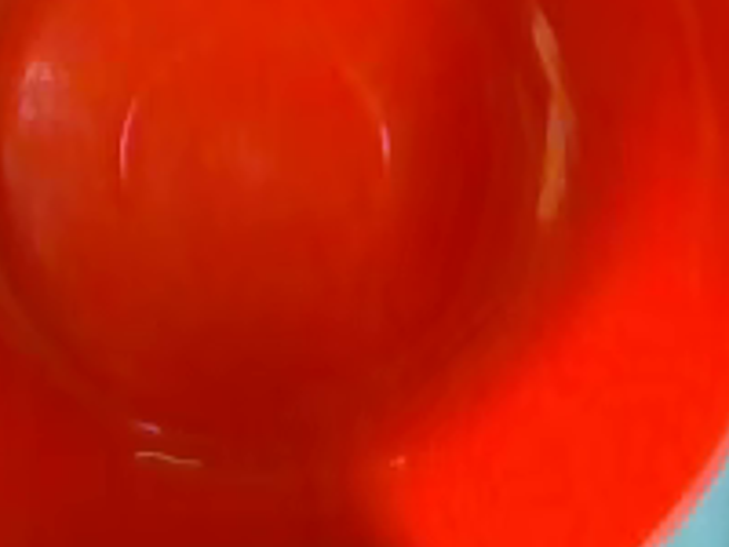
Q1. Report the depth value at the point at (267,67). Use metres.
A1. About 0.088 m.

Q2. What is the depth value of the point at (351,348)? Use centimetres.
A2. The depth is 9.3 cm.

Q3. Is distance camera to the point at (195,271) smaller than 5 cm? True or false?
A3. false

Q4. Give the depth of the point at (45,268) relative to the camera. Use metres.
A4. 0.088 m from the camera.

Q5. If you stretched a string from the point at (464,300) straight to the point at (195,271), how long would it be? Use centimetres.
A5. It comes to 2.1 cm.

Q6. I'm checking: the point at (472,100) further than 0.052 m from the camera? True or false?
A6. true

